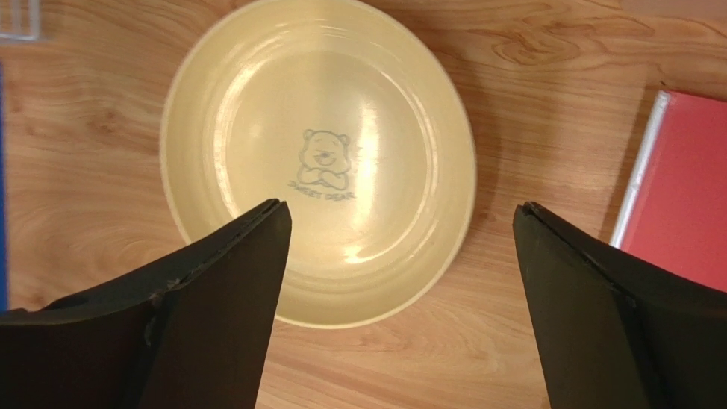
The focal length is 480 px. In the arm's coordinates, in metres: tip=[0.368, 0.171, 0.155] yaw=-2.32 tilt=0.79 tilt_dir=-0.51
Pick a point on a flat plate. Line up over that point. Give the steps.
Flat plate: pixel (315, 157)
Spot straight below the gripper: (455, 156)
Gap right in the image ≈ -0.090 m
Gap up in the image ≈ -0.003 m
Image right, in the arm's axes = (cos(yaw), sin(yaw)) = (cos(-2.32), sin(-2.32)) = (-0.681, -0.732)
Image up, in the arm's axes = (-sin(yaw), cos(yaw)) = (0.732, -0.681)
Move = gap right * image right + gap up * image up = -0.090 * (-0.681, -0.732) + (-0.003) * (0.732, -0.681) = (0.059, 0.068) m
New position = tip + move = (0.368, 0.171) + (0.059, 0.068) = (0.427, 0.239) m
Distance to move = sqrt(0.059^2 + 0.068^2) = 0.090 m
Lined up before the move (within 0.02 m)? 0.090 >= 0.02, so no
